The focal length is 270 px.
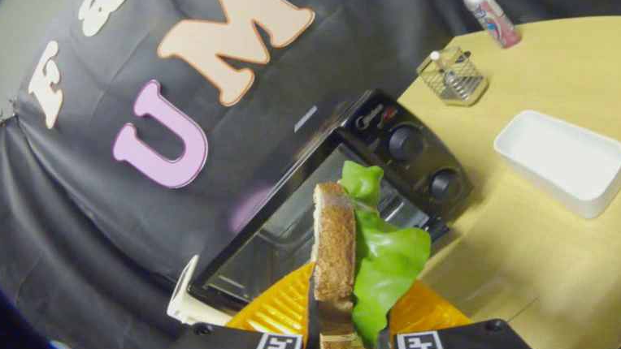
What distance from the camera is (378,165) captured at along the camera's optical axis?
229 mm

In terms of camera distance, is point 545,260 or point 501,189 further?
point 501,189

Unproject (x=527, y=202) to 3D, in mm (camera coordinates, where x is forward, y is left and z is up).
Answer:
(213, -226, -40)

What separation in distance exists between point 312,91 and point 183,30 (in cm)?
41.9

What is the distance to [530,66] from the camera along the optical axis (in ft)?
1.019

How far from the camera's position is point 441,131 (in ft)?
1.425

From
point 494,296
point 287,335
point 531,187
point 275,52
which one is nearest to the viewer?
point 287,335

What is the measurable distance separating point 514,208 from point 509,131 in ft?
0.326

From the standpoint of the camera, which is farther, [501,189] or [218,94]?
[218,94]

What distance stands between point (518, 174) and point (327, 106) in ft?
1.787

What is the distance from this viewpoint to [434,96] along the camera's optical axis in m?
0.536

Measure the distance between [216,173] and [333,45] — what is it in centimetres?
51.7

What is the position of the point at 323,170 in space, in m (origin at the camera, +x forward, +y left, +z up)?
(0.237, -0.011, 0.004)

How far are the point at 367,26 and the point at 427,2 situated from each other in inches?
9.26

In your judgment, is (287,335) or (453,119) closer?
(287,335)

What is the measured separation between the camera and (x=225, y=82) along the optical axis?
634 mm

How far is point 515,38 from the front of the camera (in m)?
0.343

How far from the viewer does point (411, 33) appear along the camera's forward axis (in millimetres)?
636

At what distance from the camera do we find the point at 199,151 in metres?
0.697

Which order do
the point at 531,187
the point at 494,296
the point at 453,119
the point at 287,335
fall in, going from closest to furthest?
the point at 287,335 → the point at 494,296 → the point at 531,187 → the point at 453,119

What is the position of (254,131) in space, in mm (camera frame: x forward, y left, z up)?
(695, 154, 130)

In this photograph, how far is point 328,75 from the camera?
0.666 meters

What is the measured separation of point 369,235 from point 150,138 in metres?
0.753
